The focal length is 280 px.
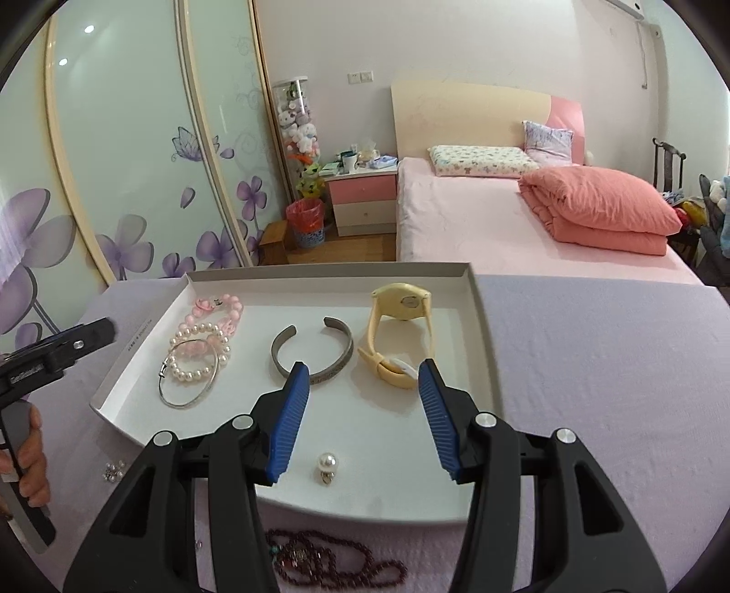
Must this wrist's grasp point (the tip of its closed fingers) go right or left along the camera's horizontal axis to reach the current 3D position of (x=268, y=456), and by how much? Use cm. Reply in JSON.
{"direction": "left", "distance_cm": 2.7}

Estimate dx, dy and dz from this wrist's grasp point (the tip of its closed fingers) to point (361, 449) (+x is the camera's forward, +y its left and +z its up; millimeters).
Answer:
(29, 3, -59)

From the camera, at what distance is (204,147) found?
1.10 meters

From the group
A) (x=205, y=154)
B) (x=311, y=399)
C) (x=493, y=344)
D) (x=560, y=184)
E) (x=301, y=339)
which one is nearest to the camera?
(x=493, y=344)

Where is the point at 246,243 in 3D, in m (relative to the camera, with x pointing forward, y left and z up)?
(1.548, 0.699, 0.311)

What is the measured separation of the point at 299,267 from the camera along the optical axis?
0.28 meters

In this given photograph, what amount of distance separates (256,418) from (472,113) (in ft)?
6.90

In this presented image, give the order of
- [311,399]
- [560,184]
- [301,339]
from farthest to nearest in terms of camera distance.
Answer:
[560,184] → [301,339] → [311,399]

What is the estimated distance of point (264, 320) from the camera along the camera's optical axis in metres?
0.26

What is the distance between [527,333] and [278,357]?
8.41 inches

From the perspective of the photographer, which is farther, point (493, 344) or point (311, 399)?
point (311, 399)

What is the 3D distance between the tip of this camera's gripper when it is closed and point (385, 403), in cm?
6.7

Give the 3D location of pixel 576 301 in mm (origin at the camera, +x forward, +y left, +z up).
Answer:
(229, -217, -5)

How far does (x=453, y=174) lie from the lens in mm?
1440

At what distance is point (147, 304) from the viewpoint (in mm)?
327

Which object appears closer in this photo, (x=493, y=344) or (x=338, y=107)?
(x=493, y=344)

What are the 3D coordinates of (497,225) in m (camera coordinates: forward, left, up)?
(0.989, -0.521, 0.278)

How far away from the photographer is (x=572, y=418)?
0.472 ft

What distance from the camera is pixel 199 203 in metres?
1.16

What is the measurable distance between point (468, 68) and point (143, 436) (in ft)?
7.49

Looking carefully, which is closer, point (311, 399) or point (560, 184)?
point (311, 399)

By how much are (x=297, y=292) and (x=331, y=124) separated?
6.402ft

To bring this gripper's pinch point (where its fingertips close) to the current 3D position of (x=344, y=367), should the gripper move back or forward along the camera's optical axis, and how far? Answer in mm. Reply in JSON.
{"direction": "forward", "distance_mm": 82}

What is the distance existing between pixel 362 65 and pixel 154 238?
171.0cm

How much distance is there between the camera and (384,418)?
0.571 feet

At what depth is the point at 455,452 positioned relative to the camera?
6.7 centimetres

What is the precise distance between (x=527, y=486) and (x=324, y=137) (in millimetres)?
2189
